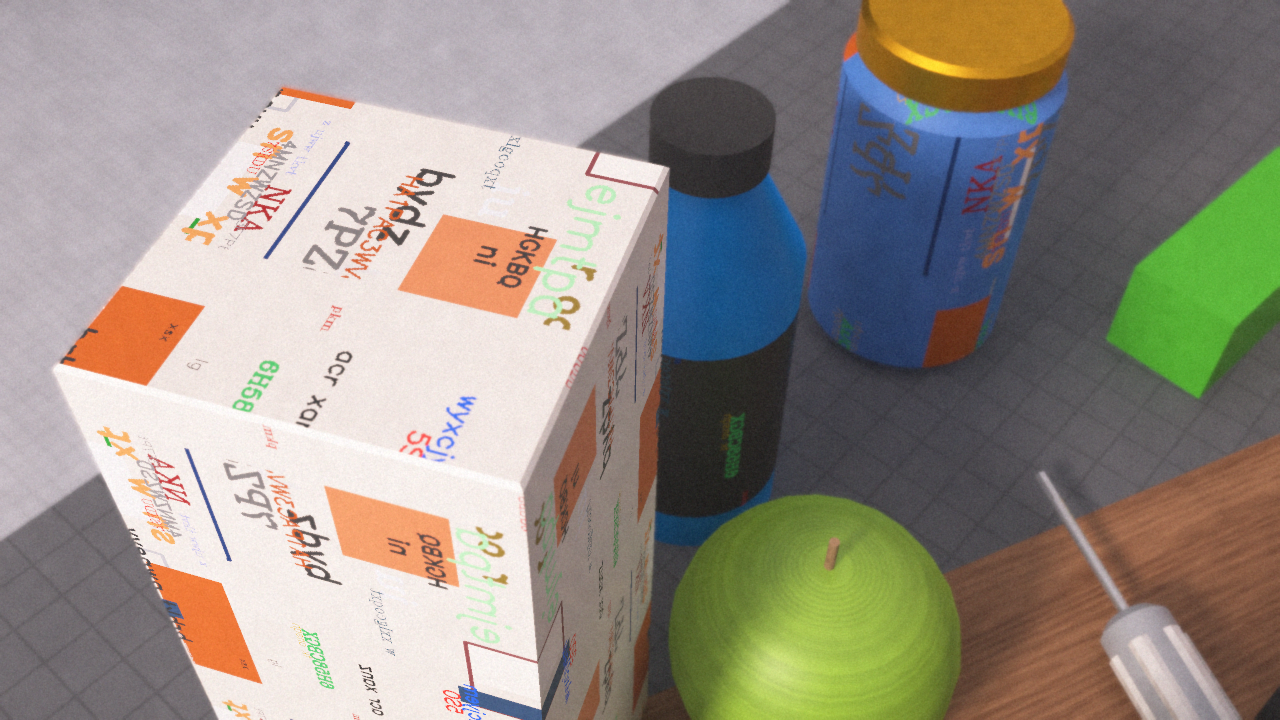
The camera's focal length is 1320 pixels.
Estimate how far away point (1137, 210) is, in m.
0.505
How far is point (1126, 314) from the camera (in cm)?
44.7
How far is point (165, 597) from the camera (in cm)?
23.6
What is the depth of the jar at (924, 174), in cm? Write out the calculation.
Actual span ≈ 6.3 cm
Endpoints: (828, 159), (1035, 192)
Span in the image = √((1035 - 828)² + (192 - 159)²) = 210 px
Distance = focal length × actual span / span in the image = 1320 × 6.3 / 210 = 39.6 cm
